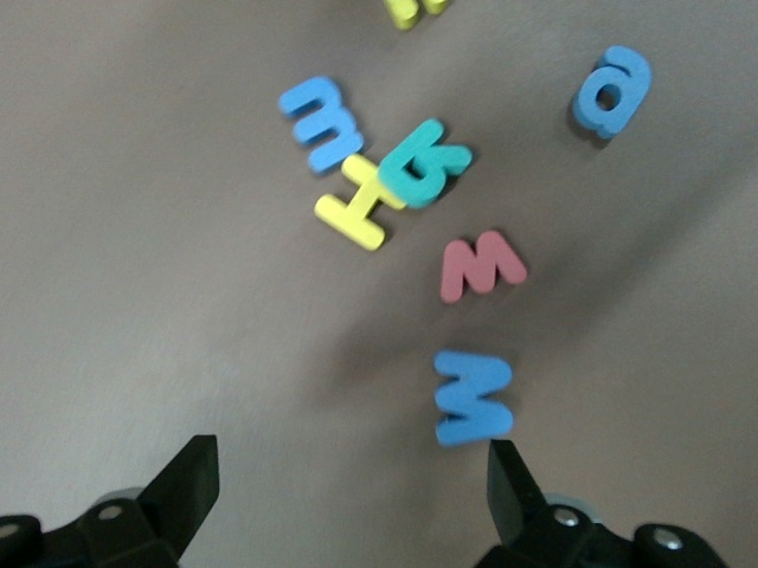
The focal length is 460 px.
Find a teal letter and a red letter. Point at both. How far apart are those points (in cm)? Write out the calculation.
Teal letter: at (417, 163), depth ~ 18.6 cm
Red letter: at (482, 266), depth ~ 18.8 cm
Gap in the image plane ~ 4.9 cm
Depth gap = 18.8 - 18.6 = 0.2 cm
Total distance = sqrt(gap in the image plane**2 + depth gap**2) = sqrt(4.9**2 + 0.2**2) = 4.9 cm
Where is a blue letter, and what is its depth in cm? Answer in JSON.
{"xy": [473, 399], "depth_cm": 19.0}
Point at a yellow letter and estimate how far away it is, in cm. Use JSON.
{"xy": [357, 201], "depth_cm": 18.9}
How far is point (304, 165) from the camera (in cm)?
19.8
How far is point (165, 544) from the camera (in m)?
0.087
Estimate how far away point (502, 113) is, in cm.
19.4
